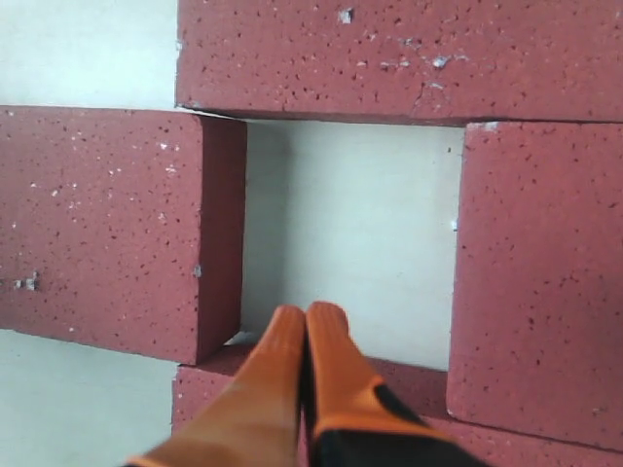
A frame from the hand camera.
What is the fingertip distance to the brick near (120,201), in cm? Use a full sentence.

The gap from the gripper tips to the brick near (120,201) is around 15.0 cm.

